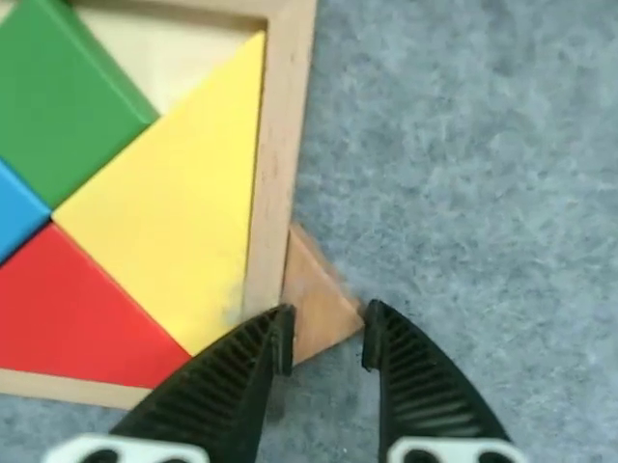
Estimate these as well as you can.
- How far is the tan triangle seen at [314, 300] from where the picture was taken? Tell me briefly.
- Estimated at 12.1 cm.
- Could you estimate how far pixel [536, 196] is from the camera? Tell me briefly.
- Looks like 11.1 cm.
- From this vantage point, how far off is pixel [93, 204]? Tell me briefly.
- Around 10.7 cm.
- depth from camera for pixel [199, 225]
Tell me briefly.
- The camera is 10.9 cm from pixel [199, 225].
